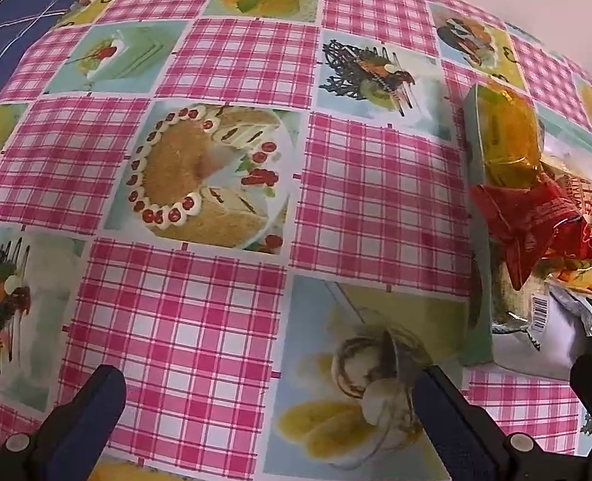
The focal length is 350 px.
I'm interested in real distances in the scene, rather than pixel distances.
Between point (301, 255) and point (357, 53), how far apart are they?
0.203m

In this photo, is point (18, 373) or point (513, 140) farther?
point (513, 140)

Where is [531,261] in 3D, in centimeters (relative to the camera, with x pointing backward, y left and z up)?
(-15.5, -12.5, -0.8)

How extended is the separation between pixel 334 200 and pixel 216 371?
0.410 ft

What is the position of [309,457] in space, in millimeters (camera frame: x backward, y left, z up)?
(-157, -9, -112)

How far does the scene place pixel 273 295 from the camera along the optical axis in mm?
190

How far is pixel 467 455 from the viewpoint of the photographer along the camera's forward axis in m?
0.069

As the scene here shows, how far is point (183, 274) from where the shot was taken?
0.190 m

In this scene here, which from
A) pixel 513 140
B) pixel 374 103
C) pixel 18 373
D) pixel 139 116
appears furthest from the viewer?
pixel 374 103

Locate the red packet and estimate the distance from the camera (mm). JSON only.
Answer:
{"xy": [529, 220], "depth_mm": 158}

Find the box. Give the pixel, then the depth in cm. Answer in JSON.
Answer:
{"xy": [477, 328], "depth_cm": 17.9}

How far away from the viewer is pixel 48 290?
17.5 centimetres

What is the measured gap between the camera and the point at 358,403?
0.565ft

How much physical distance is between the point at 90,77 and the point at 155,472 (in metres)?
0.306

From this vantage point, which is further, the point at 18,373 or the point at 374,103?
the point at 374,103

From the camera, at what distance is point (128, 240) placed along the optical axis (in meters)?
0.193

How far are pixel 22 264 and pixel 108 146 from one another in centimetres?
10.3

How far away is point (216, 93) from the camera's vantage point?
24.6 cm

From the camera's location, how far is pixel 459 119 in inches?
10.51
